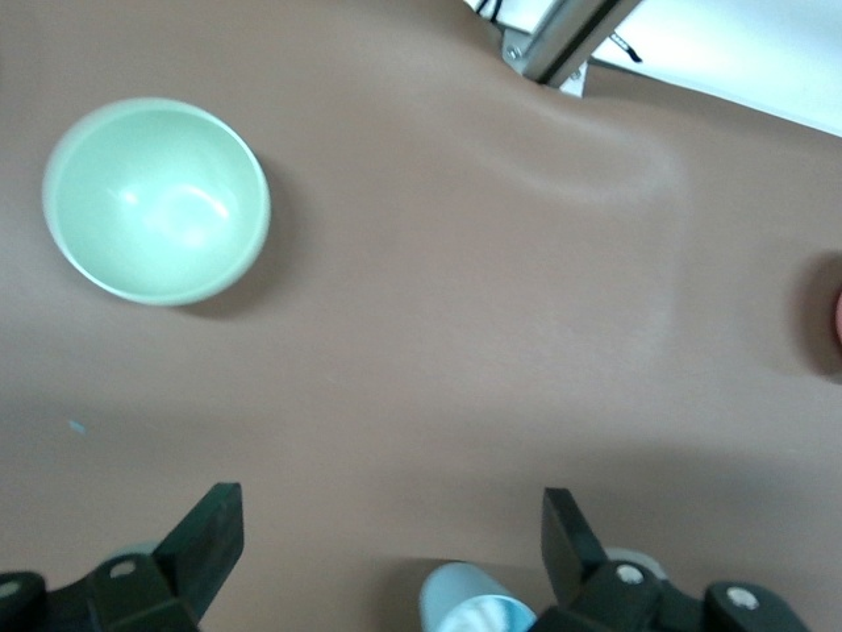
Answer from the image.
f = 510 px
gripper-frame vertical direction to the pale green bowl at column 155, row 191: Up.
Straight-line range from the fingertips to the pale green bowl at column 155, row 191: 32.0 centimetres.
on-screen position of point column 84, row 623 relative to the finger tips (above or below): Below.
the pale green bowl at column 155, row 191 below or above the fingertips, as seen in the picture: Above.
